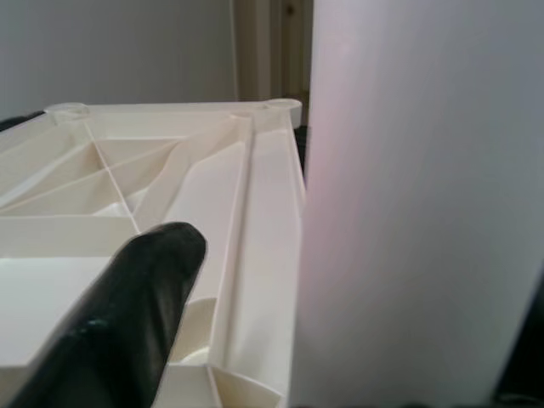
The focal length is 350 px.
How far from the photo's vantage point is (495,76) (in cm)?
6.4

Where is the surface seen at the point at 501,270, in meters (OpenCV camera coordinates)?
(0.047, 0.015, 0.071)

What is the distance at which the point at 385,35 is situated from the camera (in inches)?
2.61

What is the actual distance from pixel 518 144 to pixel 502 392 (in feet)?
0.157

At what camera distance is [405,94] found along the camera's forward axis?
0.226 feet

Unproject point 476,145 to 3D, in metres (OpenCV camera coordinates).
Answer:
(0.040, -0.011, 0.067)

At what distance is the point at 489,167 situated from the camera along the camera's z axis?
0.221ft

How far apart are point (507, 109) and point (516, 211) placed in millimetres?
20

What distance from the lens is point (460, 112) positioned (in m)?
0.067

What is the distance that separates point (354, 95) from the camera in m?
0.071

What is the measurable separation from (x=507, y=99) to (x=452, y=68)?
0.039 feet

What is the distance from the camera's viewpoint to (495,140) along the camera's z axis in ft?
0.218

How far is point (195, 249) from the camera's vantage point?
91 mm

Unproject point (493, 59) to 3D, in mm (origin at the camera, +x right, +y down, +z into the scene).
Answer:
(41, -26, 64)

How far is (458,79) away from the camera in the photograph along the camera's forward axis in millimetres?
66

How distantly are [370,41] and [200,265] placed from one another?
0.070 meters
